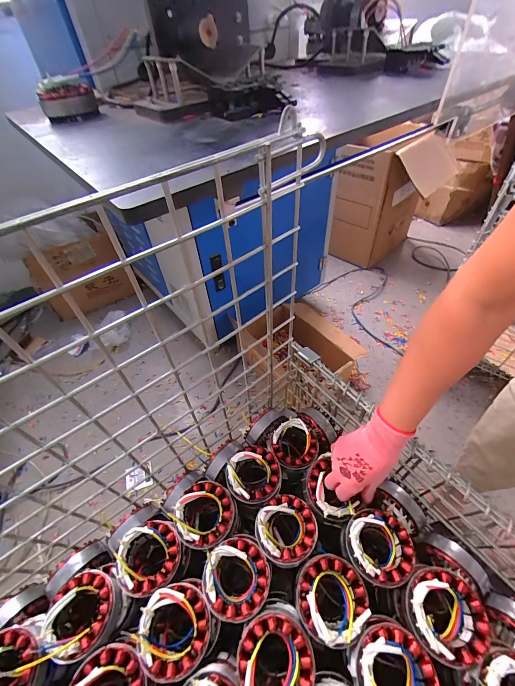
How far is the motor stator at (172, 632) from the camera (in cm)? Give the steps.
Opposite edges: (177, 582), (177, 682)
Real size ≈ 12.9 cm
Size in pixels = 682 - 582 = 100 px
Focal length ≈ 300 px
Depth = focal length × real size / size in pixels = 300 × 12.9 / 100 = 38.7 cm
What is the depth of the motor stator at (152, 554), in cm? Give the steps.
Opposite edges: (148, 521), (147, 596)
Real size ≈ 10.8 cm
Size in pixels = √((148 - 147)² + (596 - 521)²) = 75 px
Depth = focal length × real size / size in pixels = 300 × 10.8 / 75 = 43.2 cm
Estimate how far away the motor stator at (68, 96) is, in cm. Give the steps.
Opposite edges: (37, 99), (97, 99)
Real size ≈ 10.1 cm
Size in pixels = 97 - 37 = 60 px
Depth = focal length × real size / size in pixels = 300 × 10.1 / 60 = 50.5 cm
